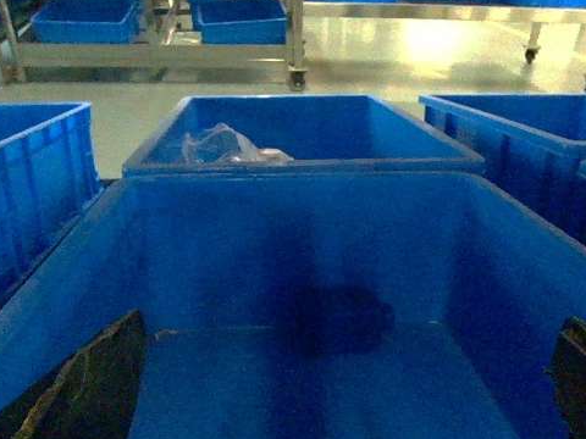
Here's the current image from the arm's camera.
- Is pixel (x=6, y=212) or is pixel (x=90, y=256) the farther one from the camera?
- pixel (x=6, y=212)
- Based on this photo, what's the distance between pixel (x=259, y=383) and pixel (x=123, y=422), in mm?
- 347 millimetres
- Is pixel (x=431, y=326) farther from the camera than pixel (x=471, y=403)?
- yes
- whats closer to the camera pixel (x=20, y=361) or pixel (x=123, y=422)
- pixel (x=123, y=422)
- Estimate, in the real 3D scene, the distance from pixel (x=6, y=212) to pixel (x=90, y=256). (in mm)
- 316 millimetres
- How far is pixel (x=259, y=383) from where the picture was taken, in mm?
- 424 millimetres
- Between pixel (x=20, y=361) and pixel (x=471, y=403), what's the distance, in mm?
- 330 millimetres
